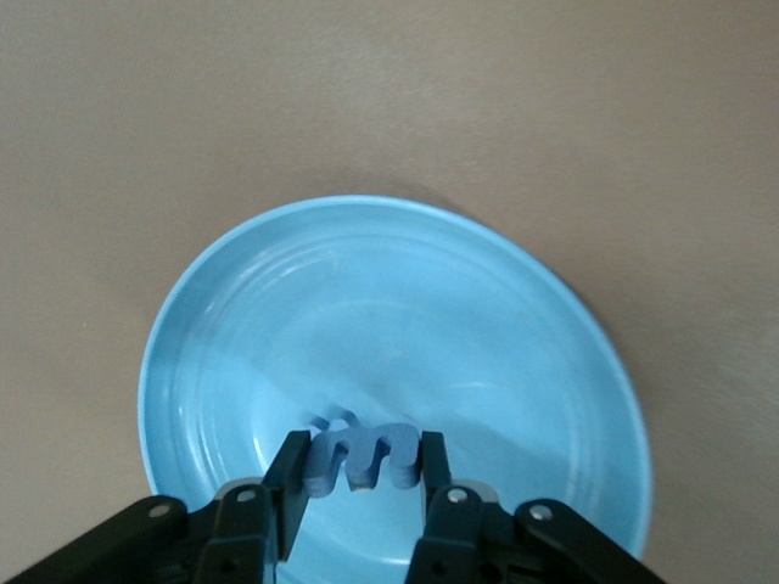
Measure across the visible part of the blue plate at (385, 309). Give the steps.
True size ≈ 17.7 cm
Edges: (150, 339), (631, 388)
Size in the image = sqrt((631 - 150)^2 + (388 - 339)^2) = 483 px
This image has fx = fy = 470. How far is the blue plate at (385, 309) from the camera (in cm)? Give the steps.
Distance from the camera = focal length * true size / size in the image = 470 * 17.7 / 483 = 17.2 cm
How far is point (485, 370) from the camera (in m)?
0.178
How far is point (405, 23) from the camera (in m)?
0.170
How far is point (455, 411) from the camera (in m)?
0.183
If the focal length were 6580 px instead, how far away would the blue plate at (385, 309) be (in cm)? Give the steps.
Distance from the camera = focal length * true size / size in the image = 6580 * 17.7 / 483 = 241.1 cm
